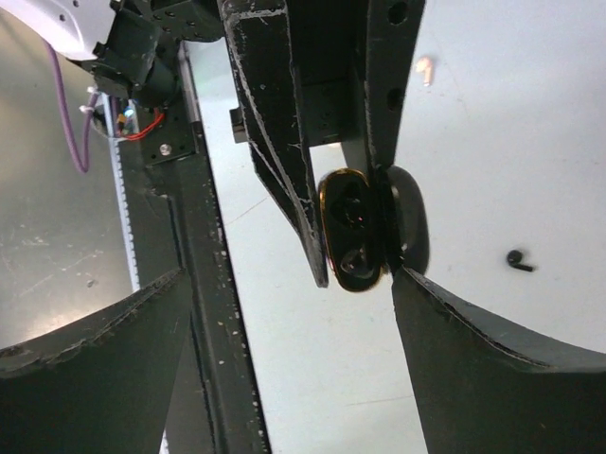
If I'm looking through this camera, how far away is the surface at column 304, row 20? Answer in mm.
153 mm
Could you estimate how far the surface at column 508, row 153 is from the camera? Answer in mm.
456 mm
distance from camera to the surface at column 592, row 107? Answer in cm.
44.7 cm
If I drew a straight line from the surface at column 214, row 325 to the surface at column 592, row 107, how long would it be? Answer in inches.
19.3 in
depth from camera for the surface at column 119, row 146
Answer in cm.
53.5 cm
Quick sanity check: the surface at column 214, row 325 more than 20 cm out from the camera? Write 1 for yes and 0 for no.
1
